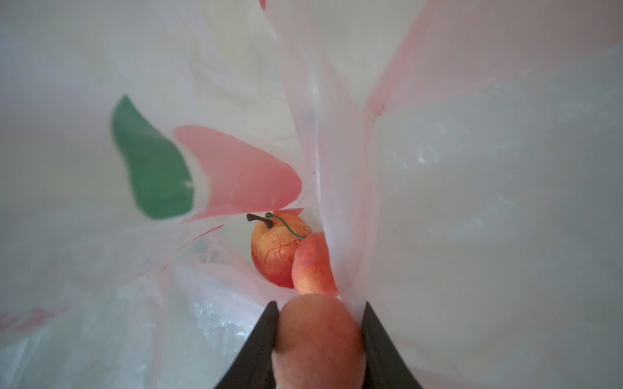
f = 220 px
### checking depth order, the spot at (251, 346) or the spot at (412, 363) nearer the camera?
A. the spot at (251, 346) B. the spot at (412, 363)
A

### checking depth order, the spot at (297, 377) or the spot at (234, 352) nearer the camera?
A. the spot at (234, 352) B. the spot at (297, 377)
B

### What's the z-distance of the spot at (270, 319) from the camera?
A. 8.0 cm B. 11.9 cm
A

